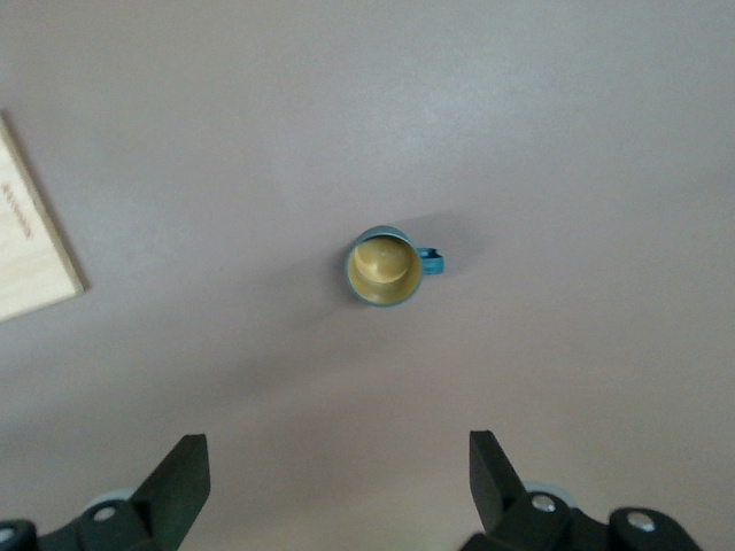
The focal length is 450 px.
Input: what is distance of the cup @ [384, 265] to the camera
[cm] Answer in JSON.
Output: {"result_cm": 56.9}
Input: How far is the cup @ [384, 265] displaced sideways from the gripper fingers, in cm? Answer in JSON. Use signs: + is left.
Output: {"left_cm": -3.2}
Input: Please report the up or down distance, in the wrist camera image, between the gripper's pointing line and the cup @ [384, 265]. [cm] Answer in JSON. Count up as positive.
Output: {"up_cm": 2.7}
